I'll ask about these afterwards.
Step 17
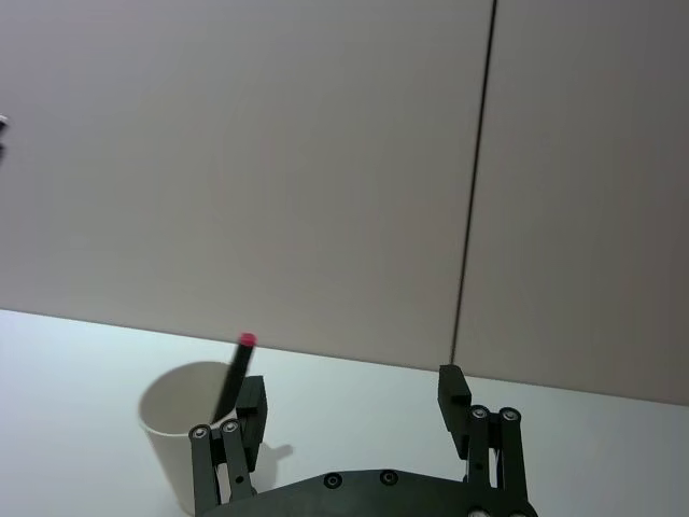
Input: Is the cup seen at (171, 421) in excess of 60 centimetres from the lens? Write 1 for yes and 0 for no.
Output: 0
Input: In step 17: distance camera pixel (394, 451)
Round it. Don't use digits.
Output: Forty-three centimetres
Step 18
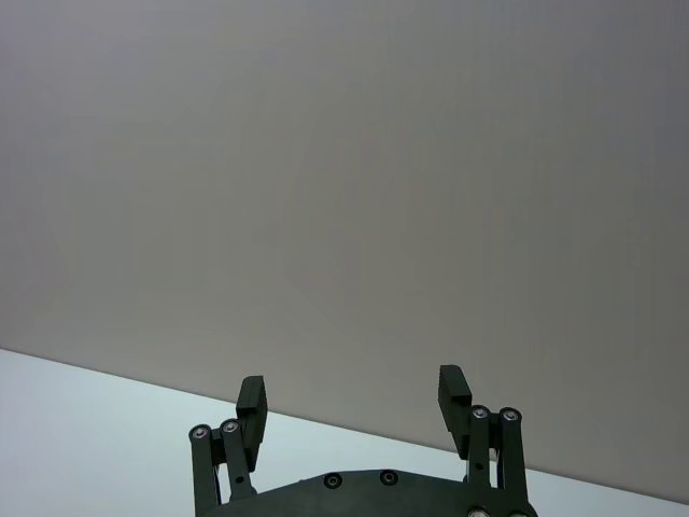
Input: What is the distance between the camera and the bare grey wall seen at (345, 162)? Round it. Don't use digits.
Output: Thirty-five centimetres
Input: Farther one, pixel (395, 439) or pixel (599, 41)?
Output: Pixel (395, 439)
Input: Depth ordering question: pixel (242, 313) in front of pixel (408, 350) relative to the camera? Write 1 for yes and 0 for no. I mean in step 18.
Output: 0
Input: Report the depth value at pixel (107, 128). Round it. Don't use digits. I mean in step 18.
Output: Forty-five centimetres
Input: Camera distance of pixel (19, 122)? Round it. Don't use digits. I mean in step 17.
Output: Fifty-five centimetres
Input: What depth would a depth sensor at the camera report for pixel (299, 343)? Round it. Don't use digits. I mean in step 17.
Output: Fifty-nine centimetres
